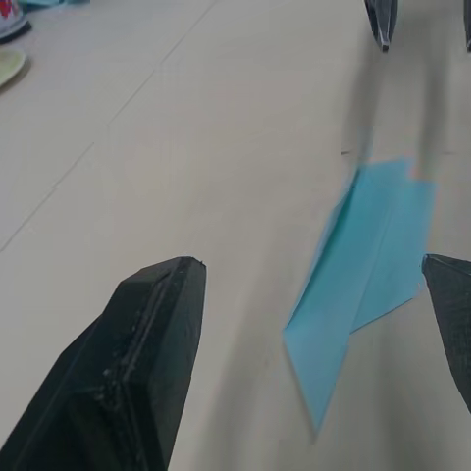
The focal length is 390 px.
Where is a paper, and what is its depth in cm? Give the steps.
Location: (364, 274)
Edge pixels: (310, 274), (394, 307)
Size in pixels = sqrt((394 - 310)**2 + (307 - 274)**2) = 90 px
Real size ~ 4.6 cm
Depth = focal length * real size / size in pixels = 390 * 4.6 / 90 = 19.9 cm
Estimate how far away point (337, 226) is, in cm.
21.9
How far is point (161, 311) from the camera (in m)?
0.068
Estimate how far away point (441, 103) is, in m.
0.264
